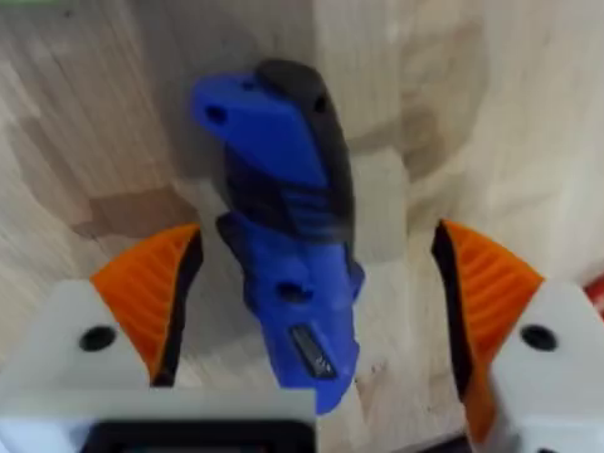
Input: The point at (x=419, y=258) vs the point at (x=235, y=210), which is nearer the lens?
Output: the point at (x=235, y=210)
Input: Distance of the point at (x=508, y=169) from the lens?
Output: about 23.6 centimetres
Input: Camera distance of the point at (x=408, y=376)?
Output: about 35.0 centimetres
